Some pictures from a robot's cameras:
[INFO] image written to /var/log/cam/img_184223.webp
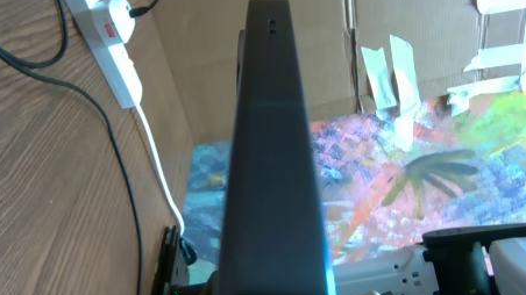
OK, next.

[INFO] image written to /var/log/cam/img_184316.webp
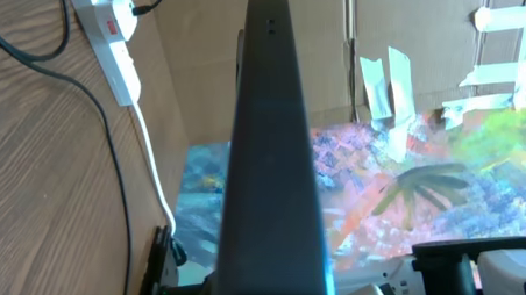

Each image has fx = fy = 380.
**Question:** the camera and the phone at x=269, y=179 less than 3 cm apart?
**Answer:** nope

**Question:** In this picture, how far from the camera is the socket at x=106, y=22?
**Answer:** 44.7 cm

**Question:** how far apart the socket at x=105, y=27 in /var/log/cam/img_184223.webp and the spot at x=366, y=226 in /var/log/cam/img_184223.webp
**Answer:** 101.9 cm

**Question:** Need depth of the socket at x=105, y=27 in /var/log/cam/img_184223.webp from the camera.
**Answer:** 44.8 cm

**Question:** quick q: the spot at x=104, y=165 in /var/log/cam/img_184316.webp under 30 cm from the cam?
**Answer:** nope

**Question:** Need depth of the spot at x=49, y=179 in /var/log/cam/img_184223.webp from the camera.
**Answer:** 33.2 cm

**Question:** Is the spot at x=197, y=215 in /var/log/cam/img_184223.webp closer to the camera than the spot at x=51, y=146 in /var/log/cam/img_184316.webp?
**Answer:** nope

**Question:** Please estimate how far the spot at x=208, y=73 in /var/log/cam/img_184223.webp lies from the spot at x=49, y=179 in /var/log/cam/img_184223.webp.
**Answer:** 62.2 cm

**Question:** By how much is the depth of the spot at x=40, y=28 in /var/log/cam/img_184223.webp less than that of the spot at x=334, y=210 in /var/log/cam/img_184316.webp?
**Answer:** 80.7 cm

